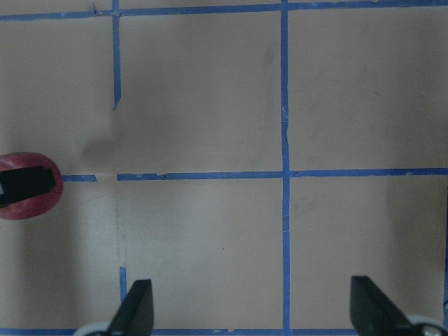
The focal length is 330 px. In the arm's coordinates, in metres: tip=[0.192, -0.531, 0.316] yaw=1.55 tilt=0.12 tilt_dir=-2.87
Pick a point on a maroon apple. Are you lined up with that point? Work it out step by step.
Maroon apple: pixel (36, 206)
Going straight down, the gripper lands at: (242, 207)
Offset right in the image ≈ -0.254 m
Offset up in the image ≈ 0.017 m
Image right, in the arm's axes = (cos(yaw), sin(yaw)) = (cos(1.55), sin(1.55)) = (0.021, 1.000)
Image up, in the arm's axes = (-sin(yaw), cos(yaw)) = (-1.000, 0.021)
Move = offset right × image right + offset up × image up = -0.254 × (0.021, 1.000) + 0.017 × (-1.000, 0.021) = (-0.022, -0.254) m
Goal = tip + move = (0.192, -0.531) + (-0.022, -0.254) = (0.170, -0.785) m
Length of the move = √((-0.022)² + (-0.254)²) = 0.255 m
Lined up (within 0.02 m)? 0.255 ≥ 0.02, so no
